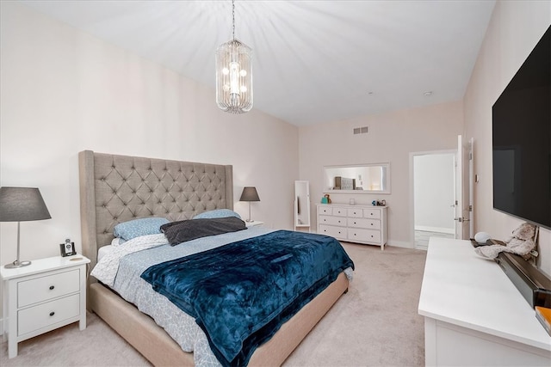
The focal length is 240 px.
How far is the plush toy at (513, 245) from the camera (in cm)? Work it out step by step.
Endpoints: (479, 256), (536, 227)
Actual size ≈ 34.9 cm
Apparent size = sqrt((536 - 479)^2 + (256 - 227)^2) = 64 px
Distance from the camera = focal length * actual size / apparent size = 240 * 34.9 / 64 = 130.9 cm
